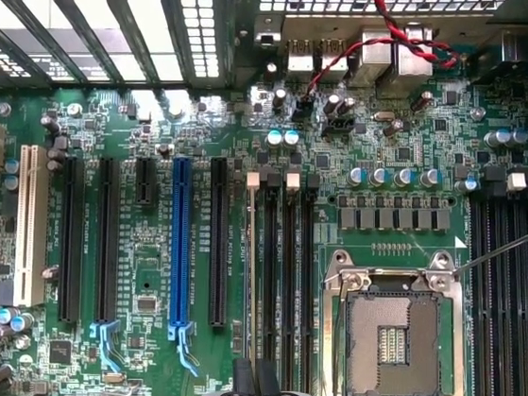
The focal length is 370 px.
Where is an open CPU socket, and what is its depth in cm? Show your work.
Location: (393, 333)
Edges: (322, 340), (463, 342)
Apparent size = √((463 - 322)² + (342 - 340)²) = 141 px
True size ≈ 7.7 cm
Depth = focal length × true size / apparent size = 370 × 7.7 / 141 = 20.2 cm
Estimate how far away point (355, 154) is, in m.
0.209
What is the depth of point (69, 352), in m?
0.204
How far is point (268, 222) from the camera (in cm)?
20.6
